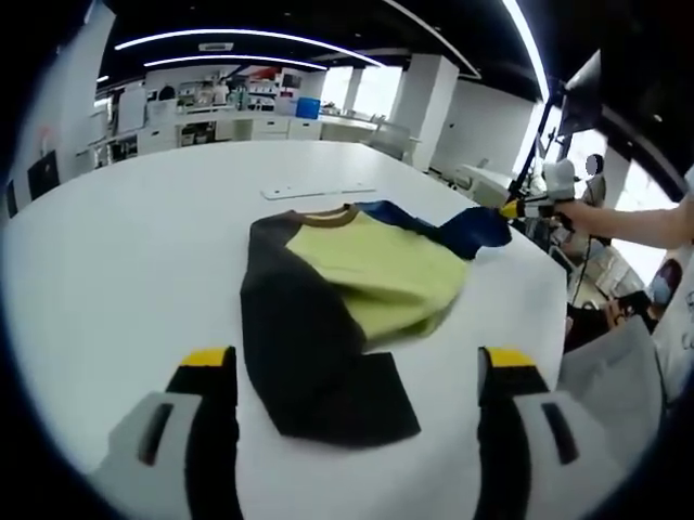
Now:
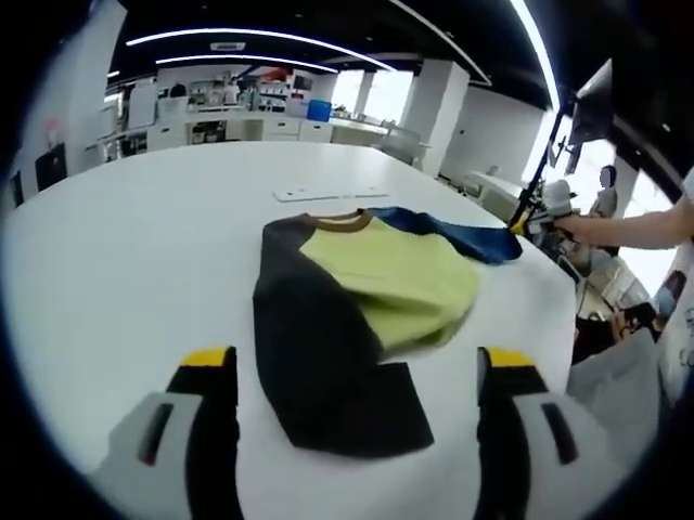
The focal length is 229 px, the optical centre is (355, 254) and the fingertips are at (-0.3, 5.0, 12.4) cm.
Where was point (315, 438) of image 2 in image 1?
[302, 428]
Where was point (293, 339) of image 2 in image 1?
[278, 332]
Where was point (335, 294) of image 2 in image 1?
[319, 287]
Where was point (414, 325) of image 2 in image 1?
[398, 315]
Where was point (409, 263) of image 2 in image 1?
[394, 256]
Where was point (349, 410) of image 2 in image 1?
[334, 399]
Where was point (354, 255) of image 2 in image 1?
[338, 249]
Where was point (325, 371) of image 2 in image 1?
[310, 361]
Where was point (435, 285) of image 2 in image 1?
[419, 276]
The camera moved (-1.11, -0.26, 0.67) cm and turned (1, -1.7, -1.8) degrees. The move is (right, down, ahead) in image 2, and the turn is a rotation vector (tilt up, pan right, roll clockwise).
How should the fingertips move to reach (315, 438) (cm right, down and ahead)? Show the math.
Match in image 1: (302, 428)
Lens distortion: too large to triangulate
Estimated depth ≈ 12.3 cm
Right of the camera ≈ -2.9 cm
Down from the camera ≈ 13.3 cm
From the fingertips = (right, down, depth) - fingertips = (-2.9, 13.3, 12.3) - (-0.3, 5.0, 12.4) = (-2.6, 8.3, -0.1) cm
If I closed now, would that point be between the fingertips? no
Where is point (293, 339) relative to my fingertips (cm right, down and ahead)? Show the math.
Match in image 1: (278, 332)
Lens distortion: too large to triangulate
Estimated depth ≈ 17.3 cm
Right of the camera ≈ -5.1 cm
Down from the camera ≈ 7.0 cm
From the fingertips = (right, down, depth) - fingertips = (-5.1, 7.0, 17.3) - (-0.3, 5.0, 12.4) = (-4.8, 2.0, 4.9) cm
If I closed now, would that point be between the fingertips? no
